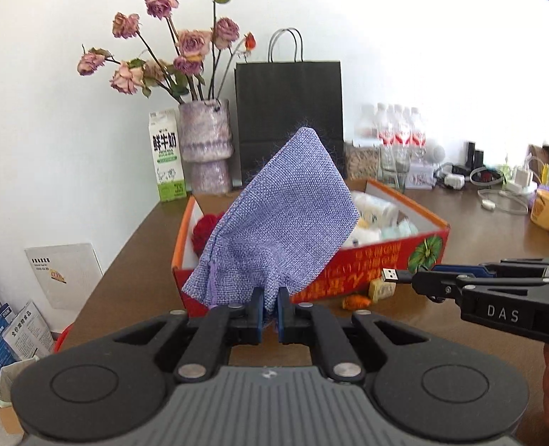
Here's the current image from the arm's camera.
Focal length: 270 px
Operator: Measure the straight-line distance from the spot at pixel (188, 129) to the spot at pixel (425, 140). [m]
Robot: 0.685 m
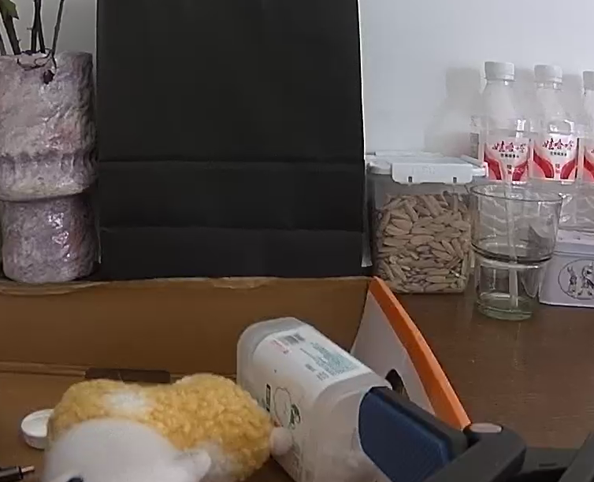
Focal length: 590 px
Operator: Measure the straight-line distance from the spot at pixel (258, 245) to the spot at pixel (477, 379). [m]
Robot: 0.247 m
